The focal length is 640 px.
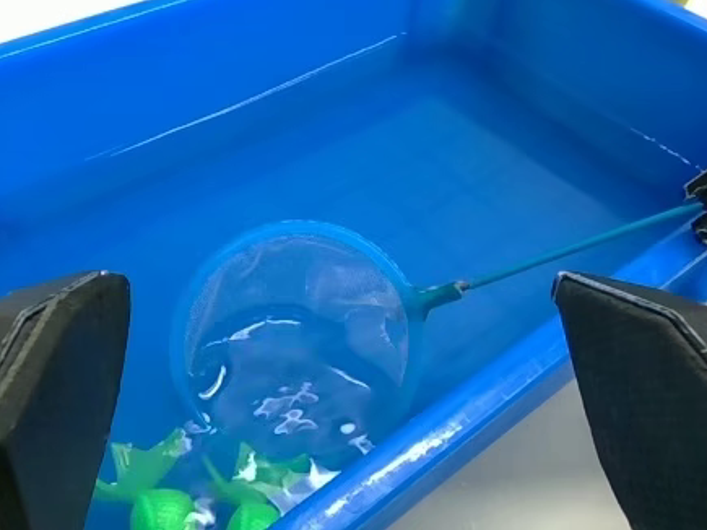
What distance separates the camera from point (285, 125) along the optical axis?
29.7 centimetres

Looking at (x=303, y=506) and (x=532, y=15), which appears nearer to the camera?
(x=303, y=506)

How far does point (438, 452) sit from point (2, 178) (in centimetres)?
18.9

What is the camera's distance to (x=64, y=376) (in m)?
0.07

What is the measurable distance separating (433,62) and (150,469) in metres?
0.25

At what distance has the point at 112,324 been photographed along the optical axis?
89 mm

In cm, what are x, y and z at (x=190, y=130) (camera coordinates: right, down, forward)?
(-7.0, -5.8, 27.2)

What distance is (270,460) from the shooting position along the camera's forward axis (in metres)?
0.18

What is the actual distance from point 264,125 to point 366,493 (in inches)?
7.97

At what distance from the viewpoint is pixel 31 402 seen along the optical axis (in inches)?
2.37

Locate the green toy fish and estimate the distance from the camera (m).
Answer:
[163,519], 0.162 m

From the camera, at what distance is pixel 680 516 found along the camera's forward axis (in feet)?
0.24

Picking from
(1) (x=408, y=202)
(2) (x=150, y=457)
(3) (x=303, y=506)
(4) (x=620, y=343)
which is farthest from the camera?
(1) (x=408, y=202)

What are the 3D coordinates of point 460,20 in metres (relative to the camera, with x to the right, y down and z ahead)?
(0.055, -0.126, 0.336)

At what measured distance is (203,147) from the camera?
0.915ft

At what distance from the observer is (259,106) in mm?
290

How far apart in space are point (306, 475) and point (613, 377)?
12.0cm

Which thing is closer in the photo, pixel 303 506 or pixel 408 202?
pixel 303 506
